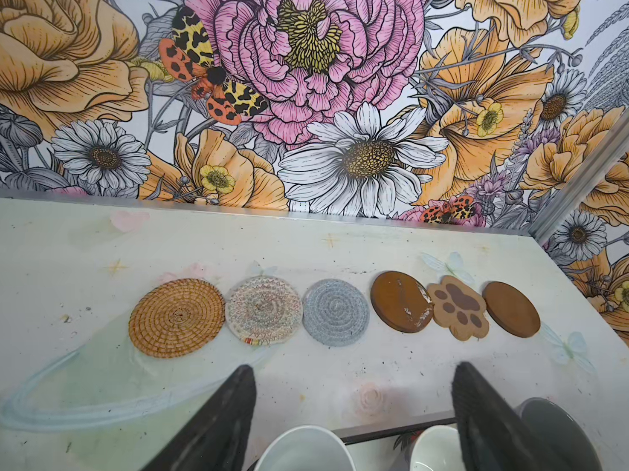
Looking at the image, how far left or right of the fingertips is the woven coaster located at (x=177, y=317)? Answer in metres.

Left by 0.229 m.

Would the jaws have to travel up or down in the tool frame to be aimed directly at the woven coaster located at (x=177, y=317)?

Down.

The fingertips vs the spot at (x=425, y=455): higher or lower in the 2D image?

Higher.

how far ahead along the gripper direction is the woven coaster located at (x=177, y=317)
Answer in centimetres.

22.2 cm.

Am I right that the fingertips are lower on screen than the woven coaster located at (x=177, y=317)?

Yes.

